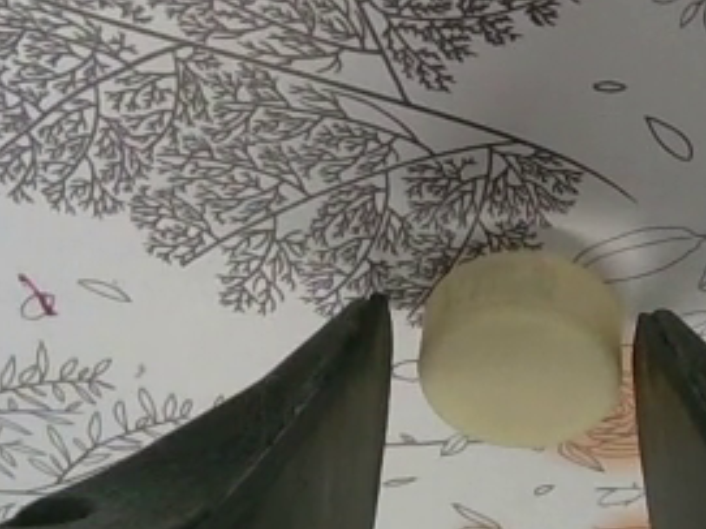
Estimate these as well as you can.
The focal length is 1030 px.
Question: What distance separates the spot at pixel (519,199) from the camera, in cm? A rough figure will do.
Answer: 14 cm

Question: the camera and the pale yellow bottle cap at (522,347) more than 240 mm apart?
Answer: No

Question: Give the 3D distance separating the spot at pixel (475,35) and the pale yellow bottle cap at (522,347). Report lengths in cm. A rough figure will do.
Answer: 4 cm

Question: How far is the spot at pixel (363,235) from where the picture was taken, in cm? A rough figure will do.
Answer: 15 cm

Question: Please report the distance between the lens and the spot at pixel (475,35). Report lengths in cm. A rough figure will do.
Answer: 13 cm

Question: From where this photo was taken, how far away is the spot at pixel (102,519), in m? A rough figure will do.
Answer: 0.07 m

